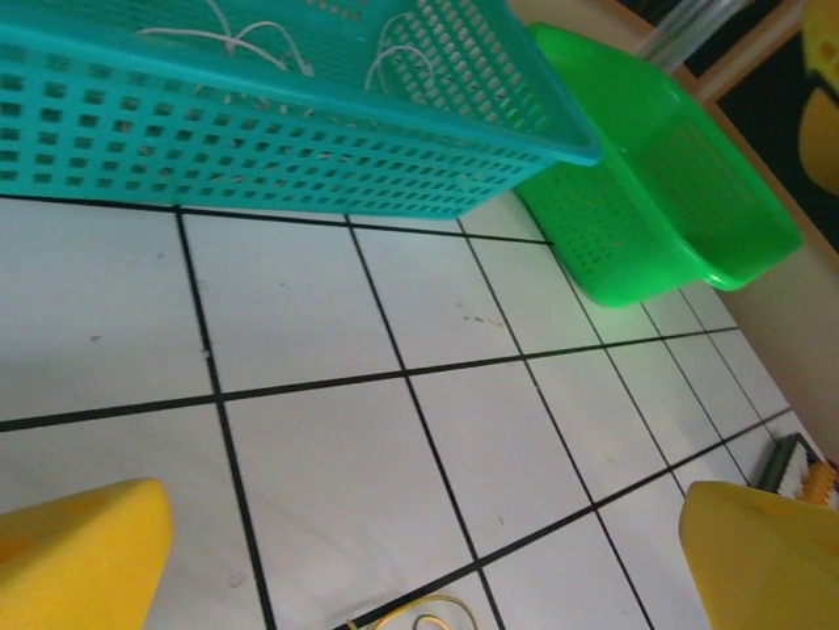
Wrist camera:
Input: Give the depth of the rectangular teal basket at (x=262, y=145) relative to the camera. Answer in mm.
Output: 223 millimeters
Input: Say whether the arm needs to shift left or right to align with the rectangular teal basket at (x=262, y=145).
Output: Left
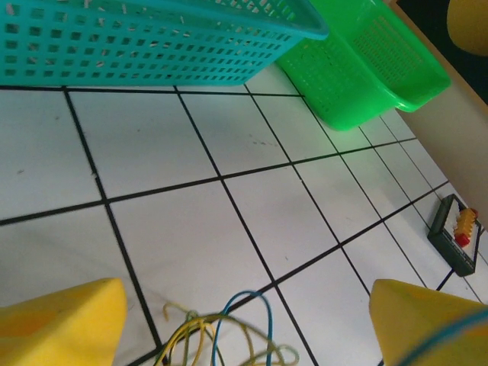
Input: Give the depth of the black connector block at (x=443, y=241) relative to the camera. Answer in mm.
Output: 396 millimeters
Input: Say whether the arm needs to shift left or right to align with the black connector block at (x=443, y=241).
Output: Right
